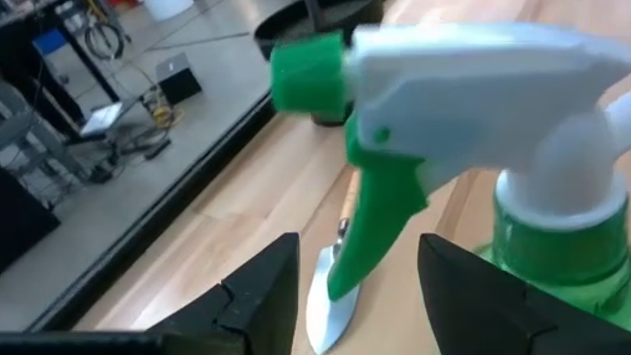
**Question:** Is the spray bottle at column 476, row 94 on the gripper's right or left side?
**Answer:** right

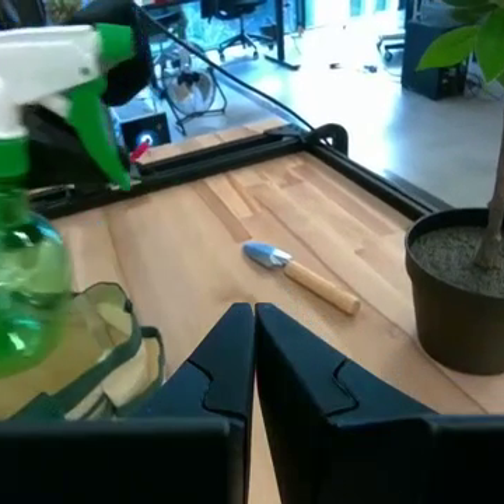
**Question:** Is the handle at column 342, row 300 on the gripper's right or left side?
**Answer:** right

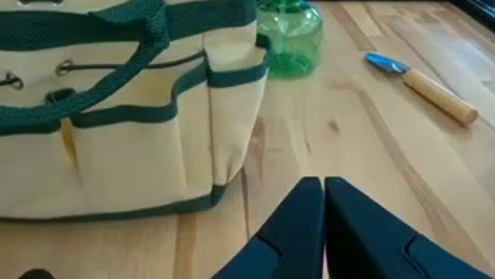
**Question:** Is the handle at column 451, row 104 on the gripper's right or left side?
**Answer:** right

